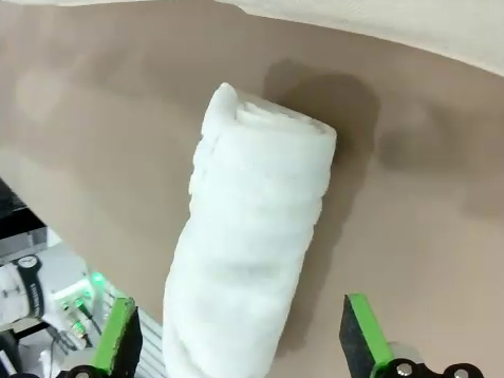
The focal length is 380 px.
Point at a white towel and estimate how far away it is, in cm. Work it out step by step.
Position in the image: (247, 269)
Endpoints: (180, 233), (302, 265)
Span in the image = sqrt((302 - 180)^2 + (265 - 233)^2) = 126 px
Physical span: about 7.7 cm
Depth = focal length * physical span / span in the image = 380 * 7.7 / 126 = 23.2 cm
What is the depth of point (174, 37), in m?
0.306
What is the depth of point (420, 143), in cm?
20.7
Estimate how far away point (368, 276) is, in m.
0.243
